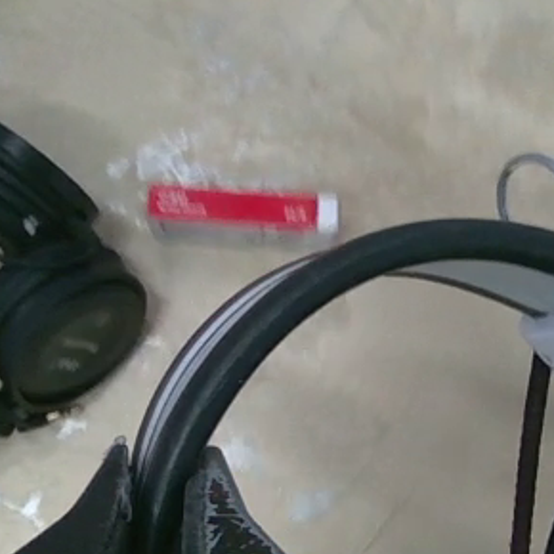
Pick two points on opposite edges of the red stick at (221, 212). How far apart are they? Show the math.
True span ≈ 7.4 cm
Endpoints: (149, 209), (338, 217)
Span in pixels = √((338 - 149)² + (217 - 209)²) = 189 px
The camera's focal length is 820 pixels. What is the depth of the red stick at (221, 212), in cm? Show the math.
Depth = focal length × true span / span in pixels = 820 × 7.4 / 189 = 32.1 cm
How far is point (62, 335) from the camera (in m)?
0.307
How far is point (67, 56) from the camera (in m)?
0.372
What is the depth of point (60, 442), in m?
0.356
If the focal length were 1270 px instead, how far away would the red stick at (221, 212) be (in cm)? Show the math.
Depth = focal length × true span / span in pixels = 1270 × 7.4 / 189 = 49.7 cm
